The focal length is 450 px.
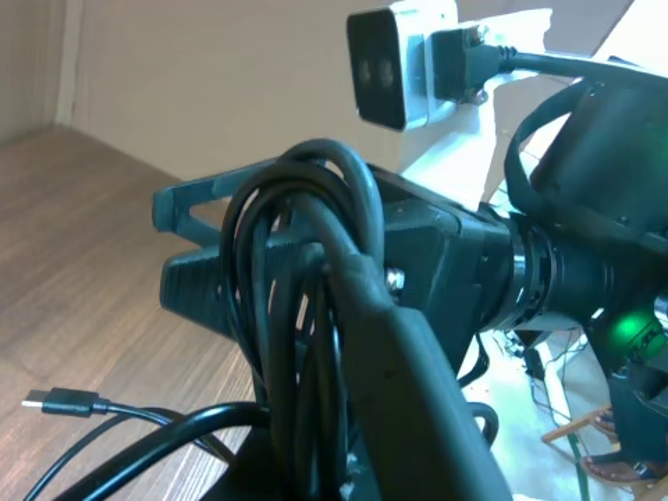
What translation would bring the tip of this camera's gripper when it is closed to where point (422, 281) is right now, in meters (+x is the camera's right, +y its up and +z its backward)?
(0.032, 0.024, -0.046)

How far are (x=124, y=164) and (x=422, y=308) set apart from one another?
0.825m

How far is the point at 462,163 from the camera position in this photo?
171 mm

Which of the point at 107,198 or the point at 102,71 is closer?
the point at 107,198

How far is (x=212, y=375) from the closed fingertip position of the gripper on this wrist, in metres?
0.498

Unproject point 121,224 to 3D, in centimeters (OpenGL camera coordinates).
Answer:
(-33.5, 4.1, -69.7)

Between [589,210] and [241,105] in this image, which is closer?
[589,210]

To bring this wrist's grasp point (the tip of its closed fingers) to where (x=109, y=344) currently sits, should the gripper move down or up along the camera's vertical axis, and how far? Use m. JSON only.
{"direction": "down", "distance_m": 0.078}

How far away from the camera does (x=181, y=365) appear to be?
1.792 ft

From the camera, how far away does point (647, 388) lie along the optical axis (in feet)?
0.666

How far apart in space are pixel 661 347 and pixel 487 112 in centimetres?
12.2

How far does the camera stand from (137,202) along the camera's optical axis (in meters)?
0.757

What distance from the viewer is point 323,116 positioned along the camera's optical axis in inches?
29.92

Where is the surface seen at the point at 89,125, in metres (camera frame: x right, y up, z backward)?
(-0.473, 0.241, -0.850)

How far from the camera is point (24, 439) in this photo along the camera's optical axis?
411mm

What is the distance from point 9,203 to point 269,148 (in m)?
0.412

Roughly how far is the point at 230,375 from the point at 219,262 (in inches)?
18.80

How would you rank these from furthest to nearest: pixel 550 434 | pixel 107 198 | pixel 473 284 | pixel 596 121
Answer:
pixel 550 434
pixel 107 198
pixel 596 121
pixel 473 284

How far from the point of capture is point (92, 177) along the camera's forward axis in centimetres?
76.1

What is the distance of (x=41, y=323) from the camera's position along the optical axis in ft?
1.674

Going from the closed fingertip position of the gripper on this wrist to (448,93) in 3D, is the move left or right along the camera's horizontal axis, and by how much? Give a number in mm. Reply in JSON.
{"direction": "right", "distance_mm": 45}

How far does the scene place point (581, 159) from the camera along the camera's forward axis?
186mm

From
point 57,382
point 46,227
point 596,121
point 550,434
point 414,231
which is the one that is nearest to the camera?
point 414,231

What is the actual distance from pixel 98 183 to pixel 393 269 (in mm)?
753

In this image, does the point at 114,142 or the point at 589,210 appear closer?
the point at 589,210

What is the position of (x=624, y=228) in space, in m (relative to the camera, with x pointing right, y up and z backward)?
(0.120, 0.009, -0.191)
